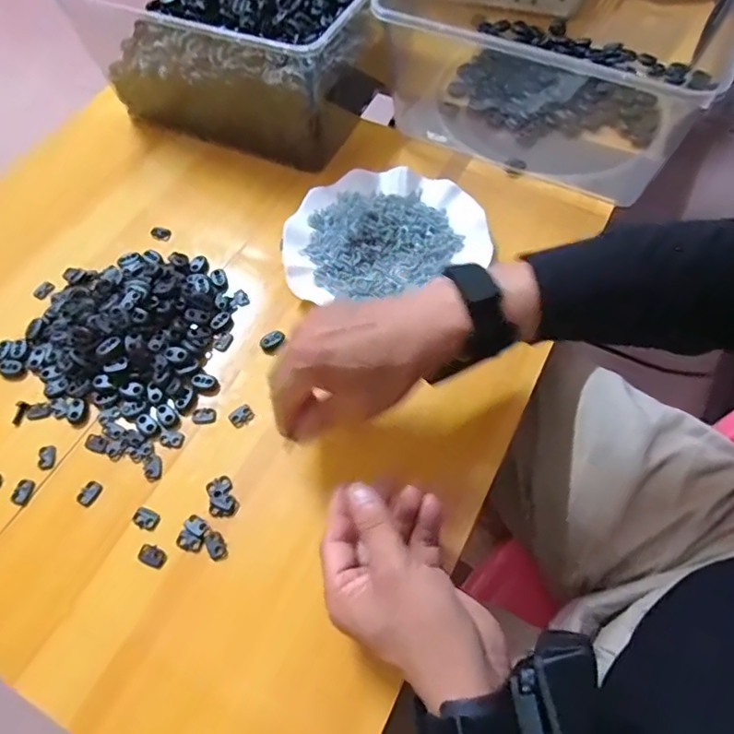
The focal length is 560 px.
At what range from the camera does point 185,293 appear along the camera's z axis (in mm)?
489

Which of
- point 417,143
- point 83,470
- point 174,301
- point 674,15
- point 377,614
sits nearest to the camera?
point 377,614

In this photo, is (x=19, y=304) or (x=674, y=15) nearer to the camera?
(x=19, y=304)

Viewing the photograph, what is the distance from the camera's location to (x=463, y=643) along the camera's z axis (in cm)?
29.1

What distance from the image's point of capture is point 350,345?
13.00 inches

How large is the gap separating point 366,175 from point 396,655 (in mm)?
430

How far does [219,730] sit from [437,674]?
144 millimetres

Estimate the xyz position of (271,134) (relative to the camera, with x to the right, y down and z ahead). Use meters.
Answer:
(-0.097, -0.237, 0.568)

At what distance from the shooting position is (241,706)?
1.117ft

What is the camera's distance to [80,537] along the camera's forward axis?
401 millimetres

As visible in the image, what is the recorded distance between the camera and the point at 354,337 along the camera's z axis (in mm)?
331

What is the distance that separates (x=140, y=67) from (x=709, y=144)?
53.71 inches

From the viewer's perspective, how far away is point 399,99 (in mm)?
677

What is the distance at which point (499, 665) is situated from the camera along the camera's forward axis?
11.82 inches

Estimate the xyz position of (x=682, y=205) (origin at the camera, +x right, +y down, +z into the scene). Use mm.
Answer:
(846, -433, 1496)

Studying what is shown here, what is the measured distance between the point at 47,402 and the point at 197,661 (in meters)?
0.243

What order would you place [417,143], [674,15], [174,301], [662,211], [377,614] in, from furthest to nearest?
1. [662,211]
2. [674,15]
3. [417,143]
4. [174,301]
5. [377,614]

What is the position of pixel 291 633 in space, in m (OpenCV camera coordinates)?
(-0.049, 0.174, 0.366)

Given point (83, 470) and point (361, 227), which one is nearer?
point (83, 470)

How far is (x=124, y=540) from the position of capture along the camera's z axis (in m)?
0.398

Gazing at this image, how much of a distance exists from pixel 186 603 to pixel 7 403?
23.2 cm

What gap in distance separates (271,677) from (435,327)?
24.2 centimetres

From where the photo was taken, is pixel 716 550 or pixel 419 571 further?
pixel 716 550
